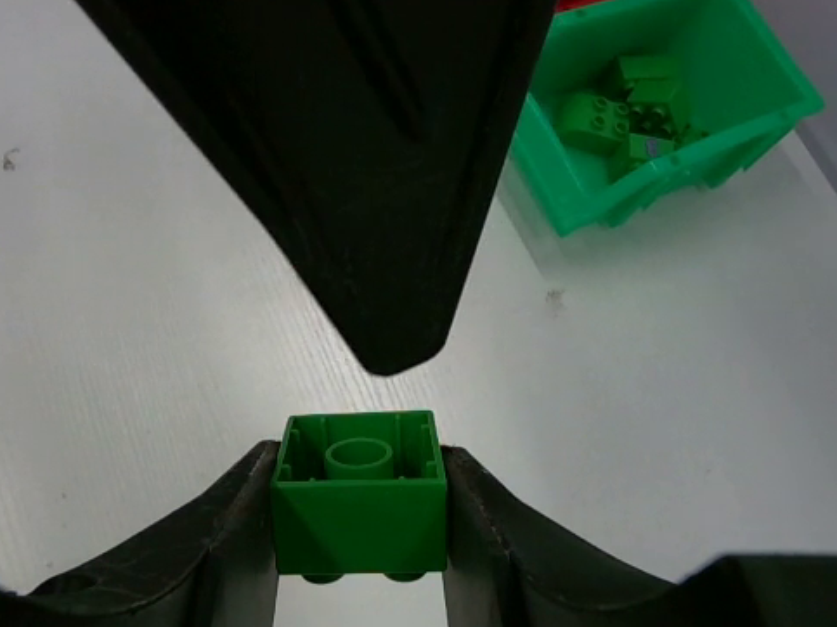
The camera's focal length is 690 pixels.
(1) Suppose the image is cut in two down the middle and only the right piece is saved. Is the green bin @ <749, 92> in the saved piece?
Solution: Yes
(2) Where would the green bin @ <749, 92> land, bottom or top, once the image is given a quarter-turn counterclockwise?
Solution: Top
